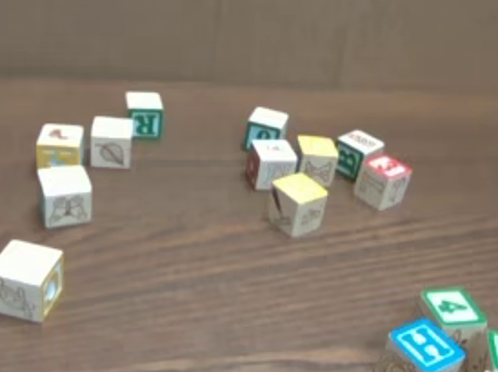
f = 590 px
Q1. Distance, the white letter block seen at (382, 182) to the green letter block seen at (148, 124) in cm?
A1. about 20 centimeters

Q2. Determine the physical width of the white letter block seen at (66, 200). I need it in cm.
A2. about 3 centimeters

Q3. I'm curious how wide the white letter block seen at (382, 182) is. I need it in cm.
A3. about 4 centimeters

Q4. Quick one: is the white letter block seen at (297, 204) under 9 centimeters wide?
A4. yes

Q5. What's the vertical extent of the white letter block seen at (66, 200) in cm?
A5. about 3 centimeters

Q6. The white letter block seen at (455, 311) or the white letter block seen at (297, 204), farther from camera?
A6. the white letter block seen at (297, 204)

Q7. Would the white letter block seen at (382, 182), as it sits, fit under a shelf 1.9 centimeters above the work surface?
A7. no

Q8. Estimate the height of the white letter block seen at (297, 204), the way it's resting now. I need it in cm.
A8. about 3 centimeters

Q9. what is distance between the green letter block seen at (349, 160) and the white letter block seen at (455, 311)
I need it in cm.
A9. about 19 centimeters

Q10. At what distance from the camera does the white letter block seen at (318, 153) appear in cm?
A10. about 47 centimeters

